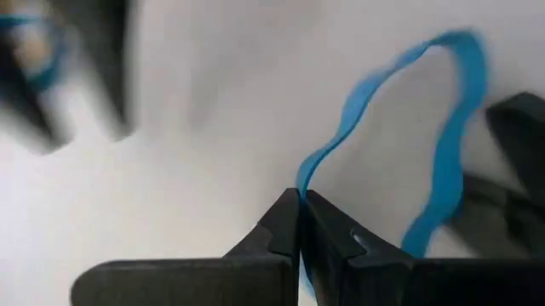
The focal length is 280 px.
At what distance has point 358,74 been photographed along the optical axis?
0.159 metres

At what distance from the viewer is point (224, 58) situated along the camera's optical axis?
0.183 meters

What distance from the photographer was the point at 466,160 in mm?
139

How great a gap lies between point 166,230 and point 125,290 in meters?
0.155

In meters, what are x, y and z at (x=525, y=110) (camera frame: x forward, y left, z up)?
(0.125, -0.115, 0.021)

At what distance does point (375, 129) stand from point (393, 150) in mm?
15

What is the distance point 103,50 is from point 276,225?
0.328 ft

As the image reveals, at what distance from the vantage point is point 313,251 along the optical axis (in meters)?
0.085

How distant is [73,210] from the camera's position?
20.0 centimetres

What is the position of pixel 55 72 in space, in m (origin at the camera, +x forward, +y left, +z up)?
(0.219, 0.176, 0.067)

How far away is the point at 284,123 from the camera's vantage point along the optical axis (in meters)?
0.167

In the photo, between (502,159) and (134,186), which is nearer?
(502,159)

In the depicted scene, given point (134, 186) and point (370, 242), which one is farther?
point (134, 186)

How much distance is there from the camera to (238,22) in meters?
0.183

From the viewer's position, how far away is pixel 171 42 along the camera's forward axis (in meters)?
0.195

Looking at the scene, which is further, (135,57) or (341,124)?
(135,57)

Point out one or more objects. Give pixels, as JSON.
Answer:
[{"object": "blue rubber band", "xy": [447, 161]}]

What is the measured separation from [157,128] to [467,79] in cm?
18.9
